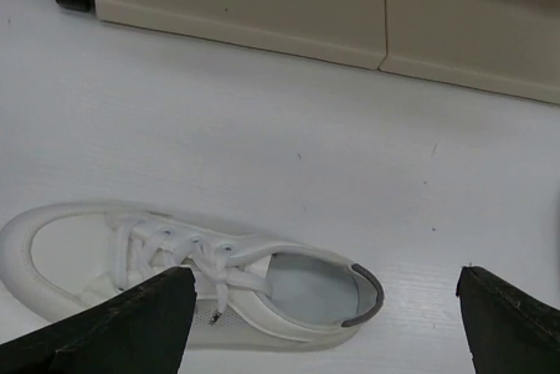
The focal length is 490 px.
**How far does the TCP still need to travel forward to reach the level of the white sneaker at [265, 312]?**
about 2.4 inches

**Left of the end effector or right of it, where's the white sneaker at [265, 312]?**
left

